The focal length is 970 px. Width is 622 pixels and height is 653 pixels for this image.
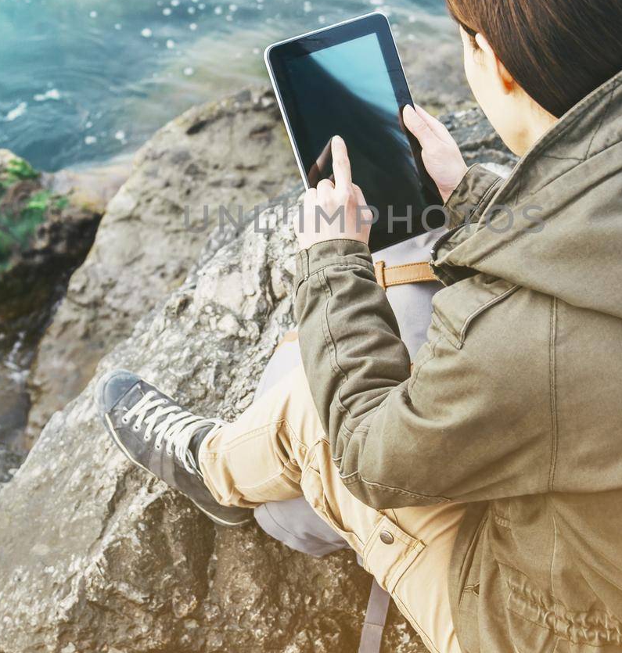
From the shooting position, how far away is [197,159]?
555 cm

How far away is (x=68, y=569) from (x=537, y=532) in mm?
1728

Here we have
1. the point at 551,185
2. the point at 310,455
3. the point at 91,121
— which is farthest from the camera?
the point at 91,121

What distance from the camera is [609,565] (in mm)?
1875

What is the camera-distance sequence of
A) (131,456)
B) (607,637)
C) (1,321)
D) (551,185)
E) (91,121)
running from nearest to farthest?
(551,185), (607,637), (131,456), (1,321), (91,121)

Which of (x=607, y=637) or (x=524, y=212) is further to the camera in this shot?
(x=607, y=637)

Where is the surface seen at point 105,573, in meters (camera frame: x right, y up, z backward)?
(-0.62, -0.74, -3.09)

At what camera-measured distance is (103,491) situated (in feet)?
10.7

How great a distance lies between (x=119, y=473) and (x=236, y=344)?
0.58 metres

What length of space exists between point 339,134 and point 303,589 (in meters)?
1.42

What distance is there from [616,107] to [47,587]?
7.70 ft

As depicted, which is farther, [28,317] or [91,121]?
[91,121]

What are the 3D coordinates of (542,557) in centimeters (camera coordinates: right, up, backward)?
(46, -45, -196)

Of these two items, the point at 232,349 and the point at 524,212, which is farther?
the point at 232,349

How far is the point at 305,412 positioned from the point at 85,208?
4.06 metres

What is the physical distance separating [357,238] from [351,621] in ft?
4.59

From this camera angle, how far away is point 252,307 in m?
3.52

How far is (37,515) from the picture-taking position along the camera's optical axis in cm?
339

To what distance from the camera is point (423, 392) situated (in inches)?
71.9

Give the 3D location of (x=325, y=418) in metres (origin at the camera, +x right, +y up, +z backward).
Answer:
(0.03, -0.20, -2.12)

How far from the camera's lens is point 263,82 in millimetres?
6525

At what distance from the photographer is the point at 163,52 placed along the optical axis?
7.90m

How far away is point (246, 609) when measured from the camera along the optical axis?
3086mm
